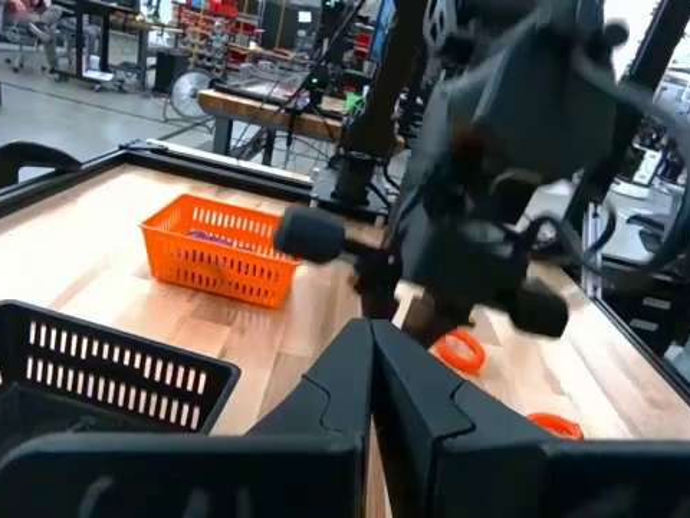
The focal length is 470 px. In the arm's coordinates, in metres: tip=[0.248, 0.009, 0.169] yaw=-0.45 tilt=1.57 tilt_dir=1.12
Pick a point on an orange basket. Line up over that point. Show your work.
Orange basket: pixel (226, 264)
Where the gripper would land: below the image
Offset right in the image ~ -0.089 m
Offset up in the image ~ 0.304 m
Image right, in the arm's axes = (cos(yaw), sin(yaw)) = (cos(-0.45), sin(-0.45)) = (0.900, -0.435)
Image up, in the arm's axes = (-sin(yaw), cos(yaw)) = (0.435, 0.900)
Move = offset right * image right + offset up * image up = -0.089 * (0.900, -0.435) + 0.304 * (0.435, 0.900) = (0.052, 0.312) m
New position = tip + move = (0.248, 0.009) + (0.052, 0.312) = (0.300, 0.321) m
Length of the move = sqrt(0.052**2 + 0.312**2) = 0.316 m
Already lined up (within 0.02 m)? 0.316 >= 0.02, so no
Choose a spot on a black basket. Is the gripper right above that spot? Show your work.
Black basket: pixel (29, 373)
Where the gripper would land: below the image
Offset right in the image ~ -0.176 m
Offset up in the image ~ 0.154 m
Image right, in the arm's axes = (cos(yaw), sin(yaw)) = (cos(-0.45), sin(-0.45)) = (0.900, -0.435)
Image up, in the arm's axes = (-sin(yaw), cos(yaw)) = (0.435, 0.900)
Move = offset right * image right + offset up * image up = -0.176 * (0.900, -0.435) + 0.154 * (0.435, 0.900) = (-0.091, 0.215) m
New position = tip + move = (0.248, 0.009) + (-0.091, 0.215) = (0.157, 0.224) m
Length of the move = sqrt((-0.091)**2 + 0.215**2) = 0.233 m
Lined up (within 0.02 m)? 0.233 >= 0.02, so no
